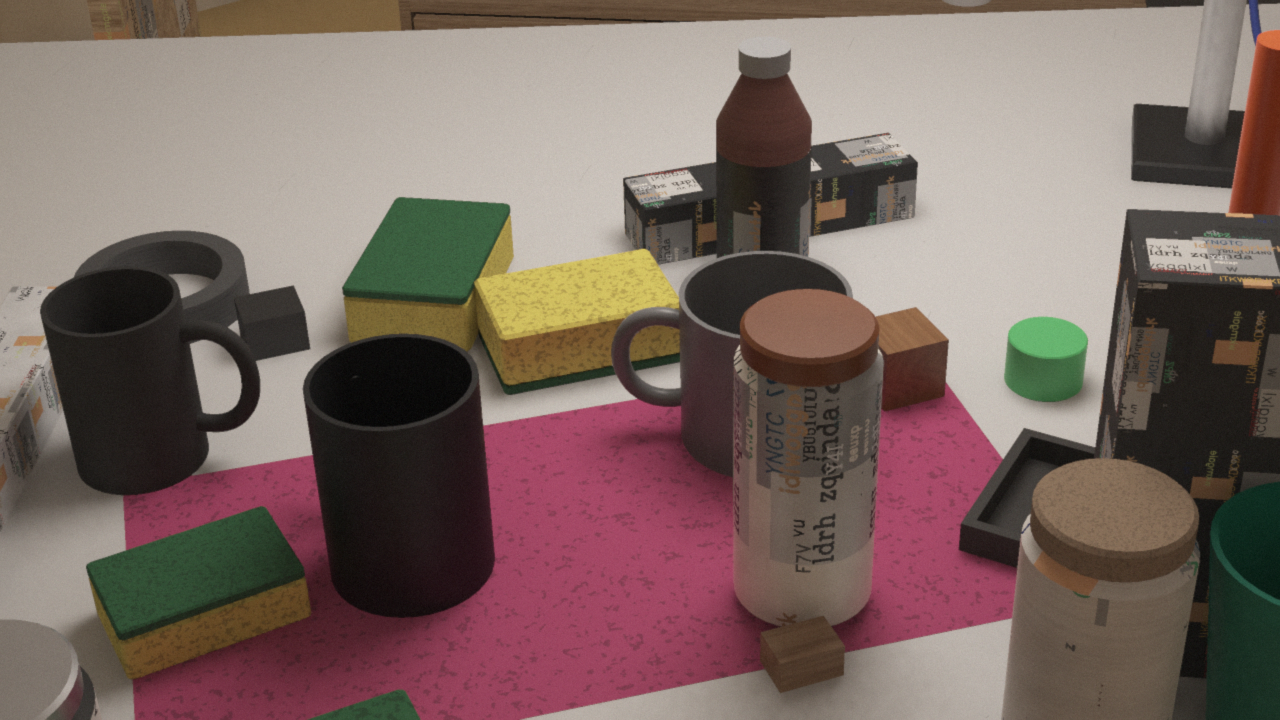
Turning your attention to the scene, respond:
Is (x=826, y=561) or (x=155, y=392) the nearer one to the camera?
(x=826, y=561)

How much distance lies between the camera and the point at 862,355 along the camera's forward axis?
2.596 feet

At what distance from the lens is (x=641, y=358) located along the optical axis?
1.055 m

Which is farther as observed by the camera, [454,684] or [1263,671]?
[454,684]

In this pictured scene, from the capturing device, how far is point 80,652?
87.0 cm

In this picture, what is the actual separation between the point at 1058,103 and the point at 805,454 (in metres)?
0.624

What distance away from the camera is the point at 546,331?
3.366 ft

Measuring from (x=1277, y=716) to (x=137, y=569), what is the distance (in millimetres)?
511

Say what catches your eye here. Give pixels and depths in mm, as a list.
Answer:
- box [838,197]: 1174 mm

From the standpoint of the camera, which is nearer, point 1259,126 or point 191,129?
point 1259,126

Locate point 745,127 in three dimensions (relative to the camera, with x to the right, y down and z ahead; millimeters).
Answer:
(61, -133, 1061)

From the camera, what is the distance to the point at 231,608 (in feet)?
2.817

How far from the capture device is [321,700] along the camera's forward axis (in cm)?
83.8

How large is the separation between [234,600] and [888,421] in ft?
1.202

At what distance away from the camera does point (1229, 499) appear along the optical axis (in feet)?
2.489

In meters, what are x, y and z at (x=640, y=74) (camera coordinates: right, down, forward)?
(0.000, -0.216, 1.401)

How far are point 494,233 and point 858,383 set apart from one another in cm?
38.0

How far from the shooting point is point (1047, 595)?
0.716 metres
